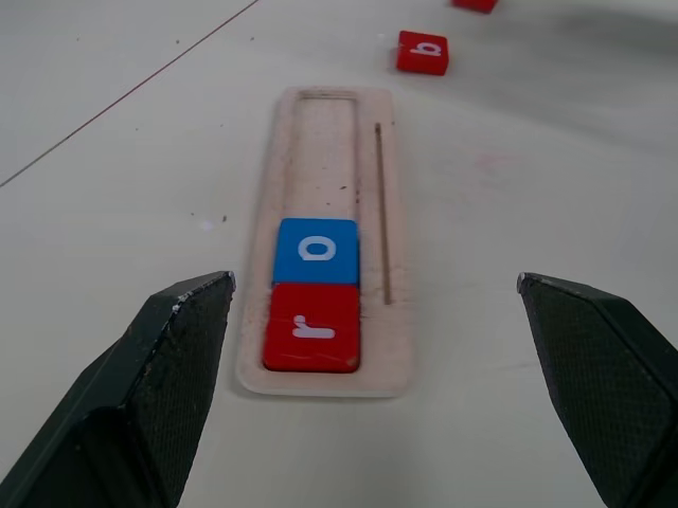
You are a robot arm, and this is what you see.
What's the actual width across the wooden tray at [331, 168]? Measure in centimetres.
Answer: 6 centimetres.
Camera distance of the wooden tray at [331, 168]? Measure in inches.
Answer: 7 inches.
